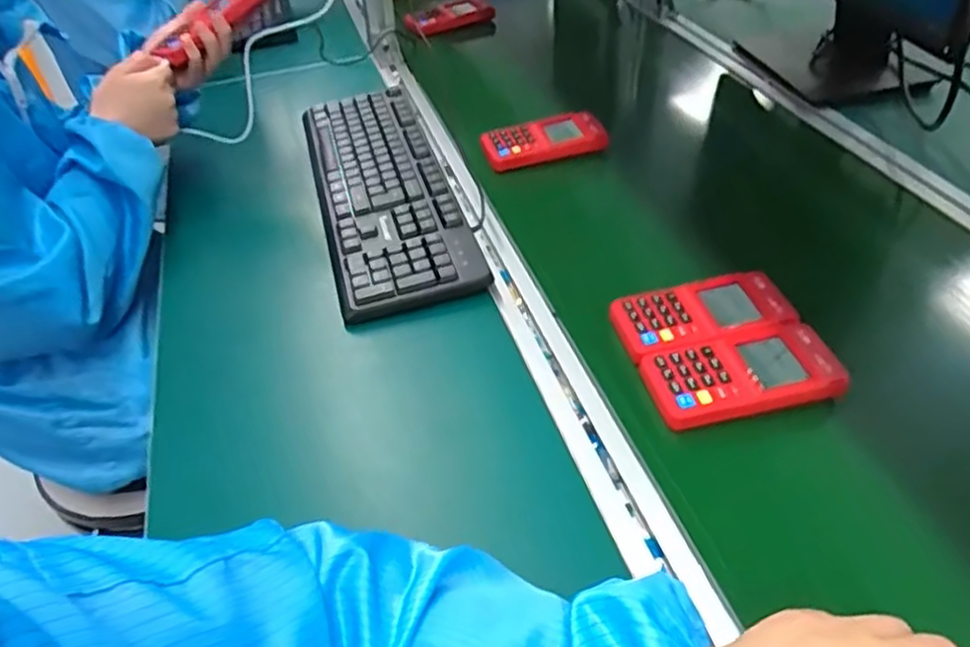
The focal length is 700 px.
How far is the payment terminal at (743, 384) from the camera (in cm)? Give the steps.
Edge pixels: (649, 396), (833, 353)
Real size ≈ 14.1 cm
Size in the image = √((833 − 649)² + (396 − 353)²) = 189 px
Distance = focal length × real size / size in the image = 700 × 14.1 / 189 = 52.2 cm
